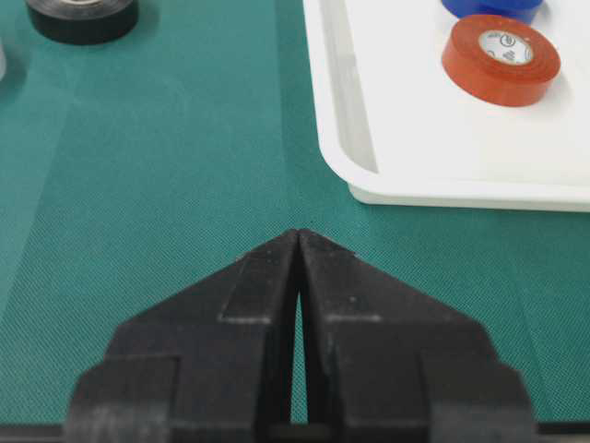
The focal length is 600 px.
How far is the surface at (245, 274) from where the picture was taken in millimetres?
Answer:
110 millimetres.
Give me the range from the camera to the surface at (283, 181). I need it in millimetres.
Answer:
Maybe 328 millimetres.
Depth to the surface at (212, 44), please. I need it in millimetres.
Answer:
It's 398 millimetres away.
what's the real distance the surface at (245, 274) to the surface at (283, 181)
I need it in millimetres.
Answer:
221 millimetres or so.
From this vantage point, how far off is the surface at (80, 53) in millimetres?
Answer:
379 millimetres from the camera.
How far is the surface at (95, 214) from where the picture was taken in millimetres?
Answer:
Depth: 302 millimetres.
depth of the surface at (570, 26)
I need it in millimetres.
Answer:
The camera is 445 millimetres from the surface at (570, 26).
